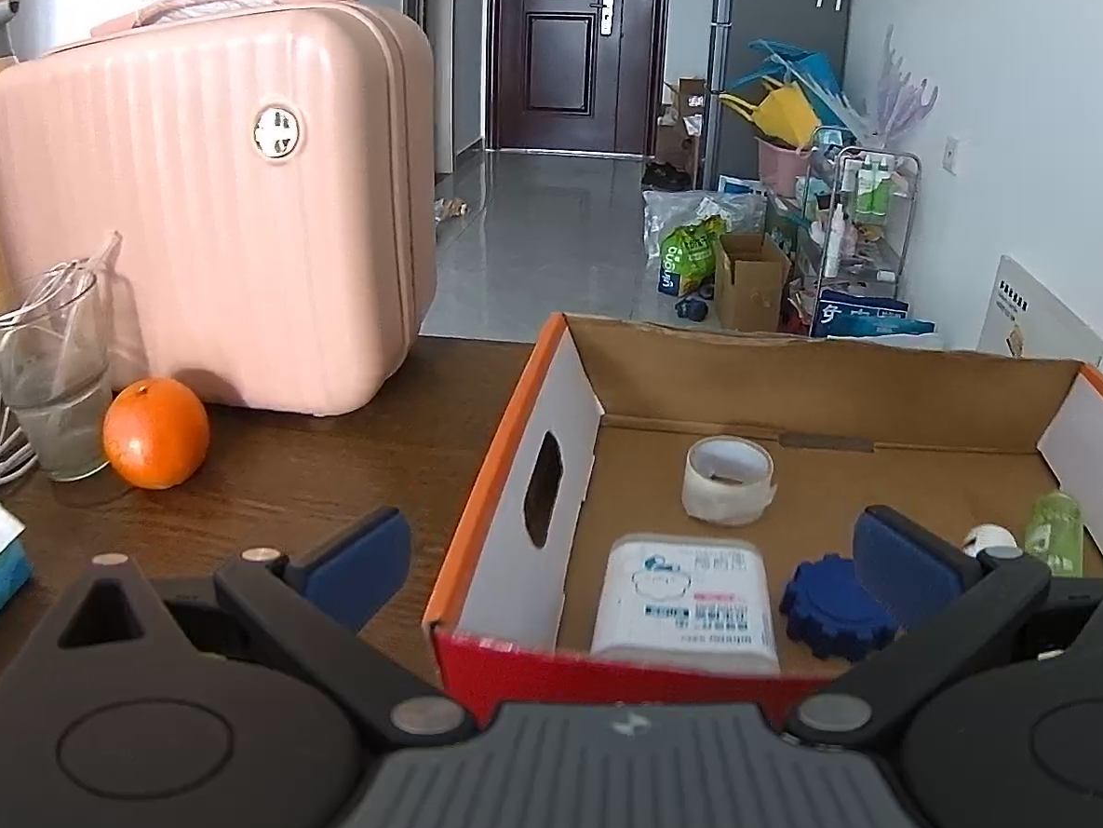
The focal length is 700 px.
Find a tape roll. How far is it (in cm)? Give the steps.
Pixel: (729, 481)
Opposite edges: (683, 474), (774, 487)
Size in pixels = √((774 − 683)² + (487 − 474)²) = 92 px
Real size ≈ 4.5 cm
Distance from the camera = focal length × real size / size in pixels = 700 × 4.5 / 92 = 34.2 cm
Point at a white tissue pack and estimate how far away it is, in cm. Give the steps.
Pixel: (687, 604)
Opposite edges: (600, 593), (770, 610)
Size in pixels = √((770 − 600)² + (610 − 593)²) = 171 px
Real size ≈ 6.0 cm
Distance from the camera = focal length × real size / size in pixels = 700 × 6.0 / 171 = 24.6 cm
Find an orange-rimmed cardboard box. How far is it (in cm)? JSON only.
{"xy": [825, 392], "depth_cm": 38.6}
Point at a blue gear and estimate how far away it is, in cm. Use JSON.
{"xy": [834, 606], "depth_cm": 26.3}
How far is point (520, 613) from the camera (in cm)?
23.6
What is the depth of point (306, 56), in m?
0.280
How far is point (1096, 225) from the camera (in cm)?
98.7
